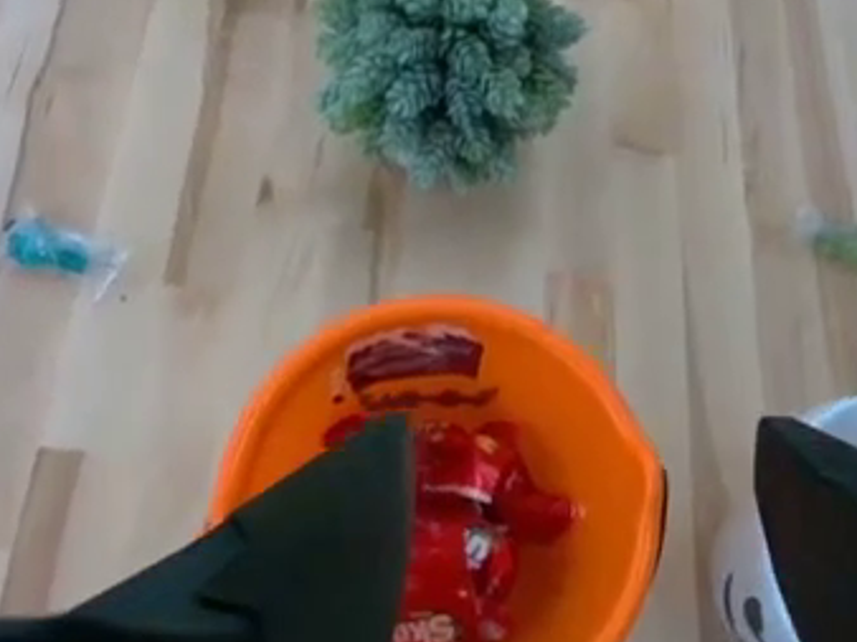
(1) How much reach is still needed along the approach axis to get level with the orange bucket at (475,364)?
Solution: around 24.5 cm
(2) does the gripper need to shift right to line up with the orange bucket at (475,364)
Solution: nope
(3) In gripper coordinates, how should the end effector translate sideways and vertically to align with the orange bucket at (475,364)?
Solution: left 2.9 cm, down 9.6 cm
